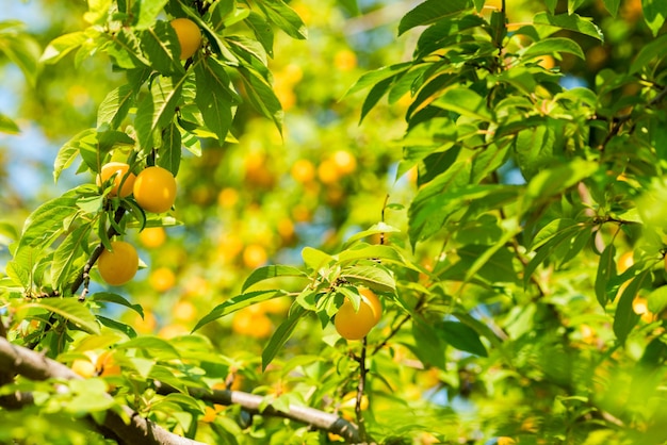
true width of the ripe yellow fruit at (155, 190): 3 cm
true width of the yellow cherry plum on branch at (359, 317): 3 cm
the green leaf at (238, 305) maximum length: 6 cm
